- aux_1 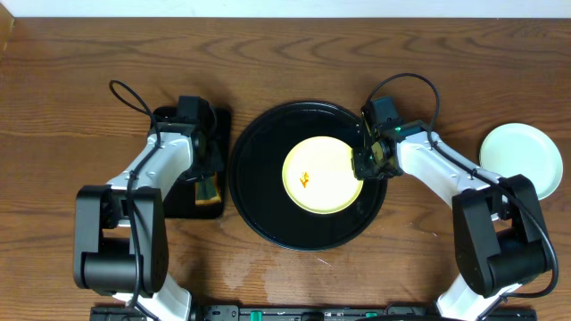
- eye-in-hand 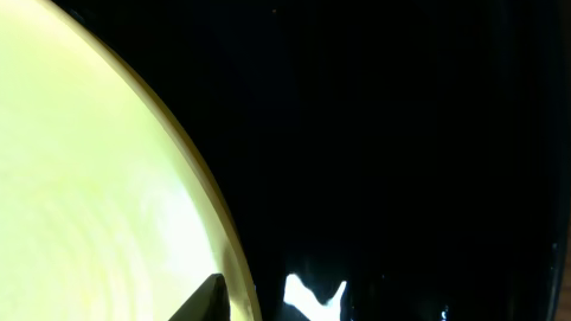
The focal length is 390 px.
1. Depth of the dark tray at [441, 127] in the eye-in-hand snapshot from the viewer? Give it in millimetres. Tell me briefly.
About 81mm.
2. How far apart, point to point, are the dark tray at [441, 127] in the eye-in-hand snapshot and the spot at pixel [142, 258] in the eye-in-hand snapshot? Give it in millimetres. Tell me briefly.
About 80mm, straight-line.
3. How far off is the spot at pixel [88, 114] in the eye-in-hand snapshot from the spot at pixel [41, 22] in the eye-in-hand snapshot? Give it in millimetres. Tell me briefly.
Roughly 22mm in a straight line.
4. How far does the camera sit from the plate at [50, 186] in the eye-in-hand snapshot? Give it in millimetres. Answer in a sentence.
I'd say 97mm.
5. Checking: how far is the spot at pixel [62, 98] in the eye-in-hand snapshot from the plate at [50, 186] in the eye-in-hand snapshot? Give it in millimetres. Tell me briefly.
Somewhere around 24mm.
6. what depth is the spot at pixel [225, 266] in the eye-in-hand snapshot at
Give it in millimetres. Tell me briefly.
Depth: 97mm.
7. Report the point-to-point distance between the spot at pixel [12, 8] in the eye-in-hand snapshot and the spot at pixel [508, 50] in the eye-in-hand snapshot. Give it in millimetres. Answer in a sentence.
They're about 108mm apart.
